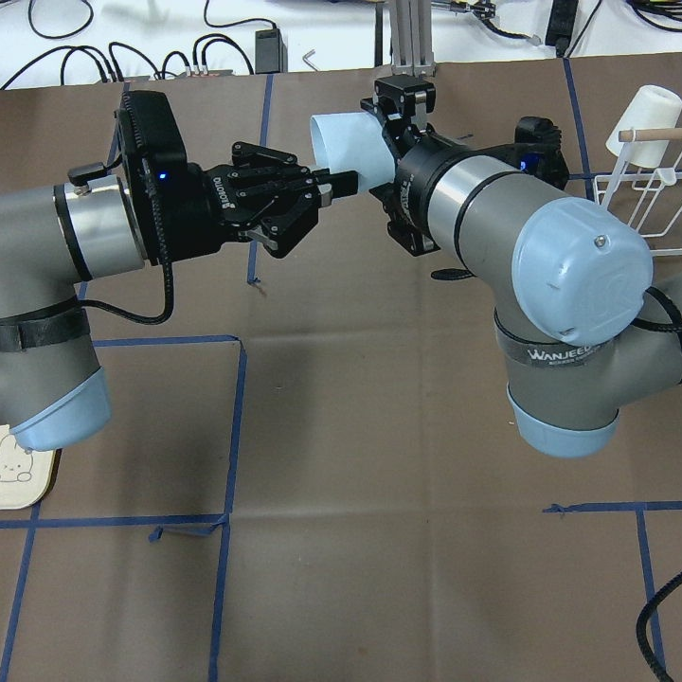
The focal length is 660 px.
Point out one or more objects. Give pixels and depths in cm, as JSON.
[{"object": "white ikea cup", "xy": [653, 107], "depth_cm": 81.9}, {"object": "aluminium frame post", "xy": [412, 55], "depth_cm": 103.4}, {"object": "black power adapter", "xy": [270, 50], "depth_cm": 120.9}]
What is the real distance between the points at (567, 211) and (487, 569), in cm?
50.8
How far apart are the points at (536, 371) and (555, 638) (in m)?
0.428
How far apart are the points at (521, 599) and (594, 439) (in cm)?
34.8
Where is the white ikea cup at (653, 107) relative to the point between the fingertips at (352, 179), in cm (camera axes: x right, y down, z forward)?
35.1, -14.7, 23.7
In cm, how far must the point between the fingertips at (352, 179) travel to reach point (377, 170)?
2.4
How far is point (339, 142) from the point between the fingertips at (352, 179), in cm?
3.4
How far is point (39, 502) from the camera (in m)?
0.810
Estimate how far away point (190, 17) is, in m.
1.275
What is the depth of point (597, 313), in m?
0.374
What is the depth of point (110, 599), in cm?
76.7
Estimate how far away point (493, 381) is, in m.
0.850
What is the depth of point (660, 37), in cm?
118.2
